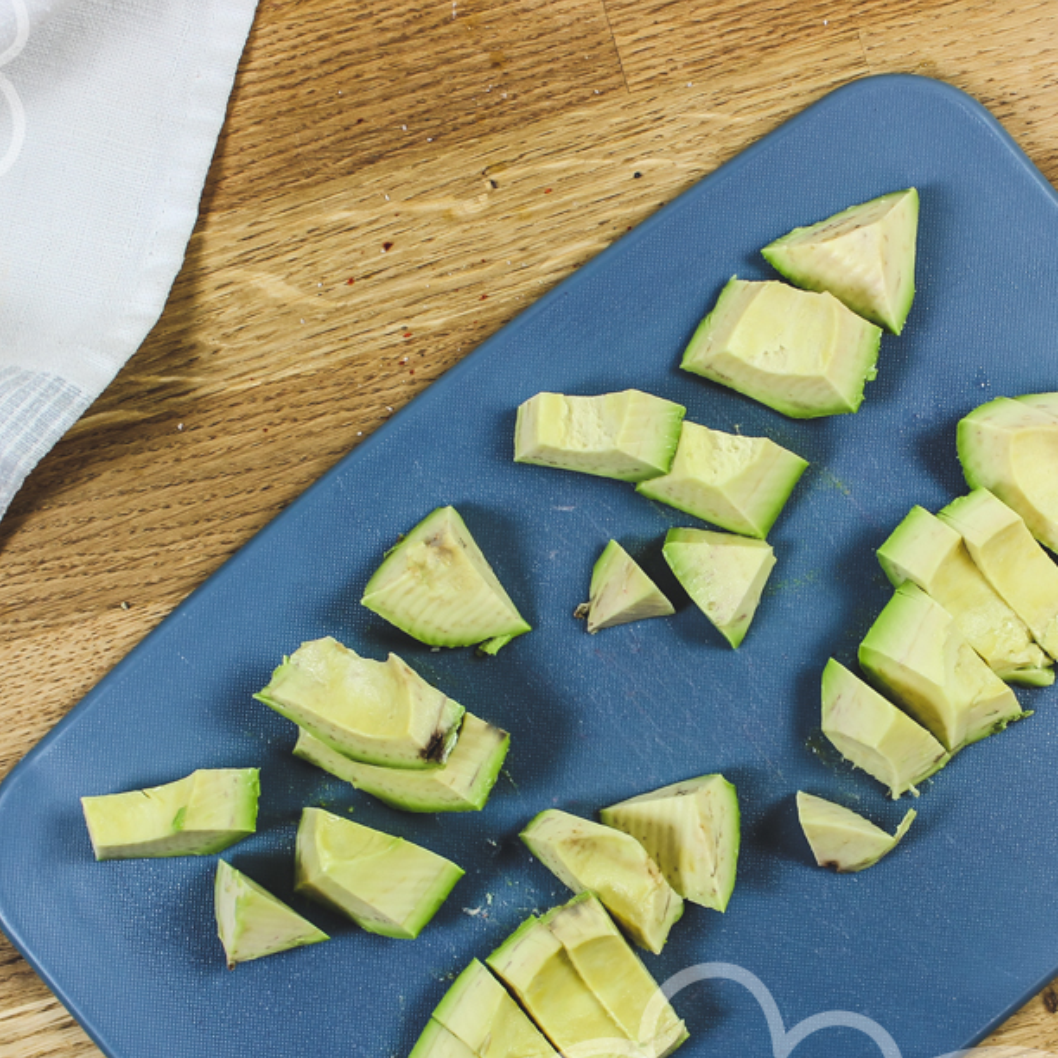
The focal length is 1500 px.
The photo places the triangular avocado piece @ 443,588 at a depth of 28 cm.
A straight line from the wedge of avocado @ 424,782 to the triangular avocado piece @ 443,588 would be 4 cm long.
The photo places pixel 749,495 at a depth of 28 cm.
Between pixel 621,462 and pixel 853,244, the distance is 6 cm.
From the lens, the wedge of avocado @ 424,782 is about 28 cm away.
The distance separating pixel 749,495 and pixel 185,970 is roughly 14 cm.
The camera is separated from pixel 621,462 by 28 cm.
